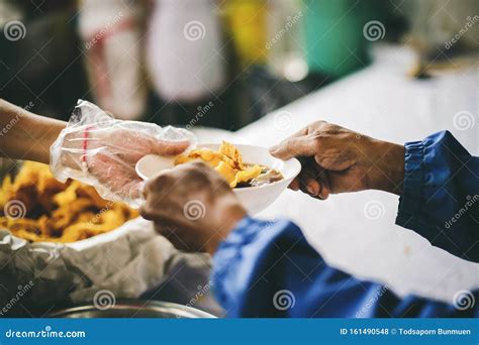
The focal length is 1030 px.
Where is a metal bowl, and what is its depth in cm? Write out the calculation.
Pixel: (131, 311)
Endpoints: (49, 315), (214, 317)
Size in pixels = sqrt((214 - 49)^2 + (317 - 315)^2) = 165 px
Actual size ≈ 19.2 cm
Depth = focal length * actual size / size in pixels = 1030 * 19.2 / 165 = 119.9 cm
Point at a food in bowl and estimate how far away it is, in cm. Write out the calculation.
Pixel: (232, 165)
Endpoints: (178, 155), (282, 179)
Size in pixels = sqrt((282 - 178)^2 + (179 - 155)^2) = 107 px
Actual size ≈ 12.0 cm
Depth = focal length * actual size / size in pixels = 1030 * 12.0 / 107 = 115.5 cm
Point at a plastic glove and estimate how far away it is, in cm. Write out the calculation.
Pixel: (111, 150)
Endpoints: (51, 153), (194, 144)
Size in pixels = sqrt((194 - 51)^2 + (153 - 144)^2) = 143 px
Actual size ≈ 17.1 cm
Depth = focal length * actual size / size in pixels = 1030 * 17.1 / 143 = 123.2 cm
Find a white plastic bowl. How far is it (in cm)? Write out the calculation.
Pixel: (248, 193)
Endpoints: (136, 164), (292, 179)
Size in pixels = sqrt((292 - 136)^2 + (179 - 164)^2) = 157 px
Actual size ≈ 17.8 cm
Depth = focal length * actual size / size in pixels = 1030 * 17.8 / 157 = 116.8 cm
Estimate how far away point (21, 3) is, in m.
1.254
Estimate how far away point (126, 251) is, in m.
1.223
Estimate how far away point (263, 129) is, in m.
1.265
